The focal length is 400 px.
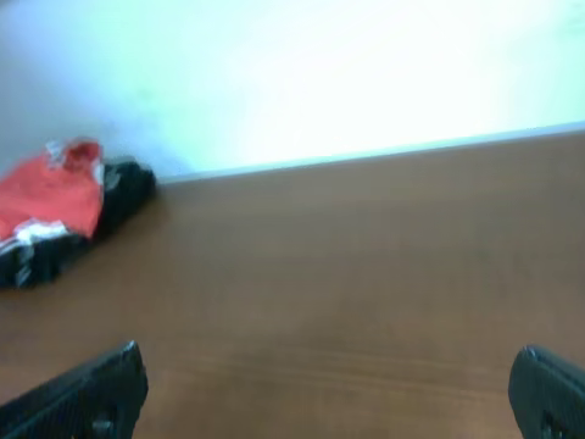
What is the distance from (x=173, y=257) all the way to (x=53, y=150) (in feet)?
0.893

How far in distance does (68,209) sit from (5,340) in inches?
7.32

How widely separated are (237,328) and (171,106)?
47.4 centimetres

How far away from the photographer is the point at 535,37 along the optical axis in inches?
18.93

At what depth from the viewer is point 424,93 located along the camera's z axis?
1.852 feet

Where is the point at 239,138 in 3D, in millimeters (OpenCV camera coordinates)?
(-92, -144, 710)

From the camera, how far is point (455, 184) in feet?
1.602

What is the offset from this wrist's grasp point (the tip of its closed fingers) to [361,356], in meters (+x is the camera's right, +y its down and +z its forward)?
(0.048, 0.077, 0.222)

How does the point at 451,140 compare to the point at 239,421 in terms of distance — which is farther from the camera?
the point at 451,140

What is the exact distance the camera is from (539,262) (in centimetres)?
33.9

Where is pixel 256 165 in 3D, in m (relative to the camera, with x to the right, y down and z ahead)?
(-0.064, -0.099, 0.731)

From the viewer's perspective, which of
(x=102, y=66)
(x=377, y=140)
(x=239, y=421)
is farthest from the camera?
(x=102, y=66)

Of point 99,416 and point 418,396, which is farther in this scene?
point 418,396

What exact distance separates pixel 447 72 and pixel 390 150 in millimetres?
144

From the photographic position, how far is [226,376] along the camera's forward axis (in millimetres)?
346

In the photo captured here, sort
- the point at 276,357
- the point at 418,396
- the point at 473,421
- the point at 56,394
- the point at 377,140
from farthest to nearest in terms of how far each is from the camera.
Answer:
the point at 377,140 → the point at 276,357 → the point at 418,396 → the point at 473,421 → the point at 56,394

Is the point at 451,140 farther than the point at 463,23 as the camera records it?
Yes

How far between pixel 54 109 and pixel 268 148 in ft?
1.444

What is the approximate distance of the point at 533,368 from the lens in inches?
3.20

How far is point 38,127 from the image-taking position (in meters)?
0.844

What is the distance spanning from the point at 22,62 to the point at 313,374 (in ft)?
2.596

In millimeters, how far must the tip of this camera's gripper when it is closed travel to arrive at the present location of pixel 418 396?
215

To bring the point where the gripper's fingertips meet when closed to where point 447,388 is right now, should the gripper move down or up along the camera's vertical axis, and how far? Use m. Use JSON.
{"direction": "down", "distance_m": 0.085}

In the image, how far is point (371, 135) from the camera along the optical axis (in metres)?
0.629

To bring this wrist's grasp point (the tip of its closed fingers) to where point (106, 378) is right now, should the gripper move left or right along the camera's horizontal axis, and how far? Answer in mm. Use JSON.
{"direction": "left", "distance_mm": 45}

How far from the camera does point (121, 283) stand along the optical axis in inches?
21.06

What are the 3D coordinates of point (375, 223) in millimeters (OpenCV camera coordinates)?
(101, 5, 469)
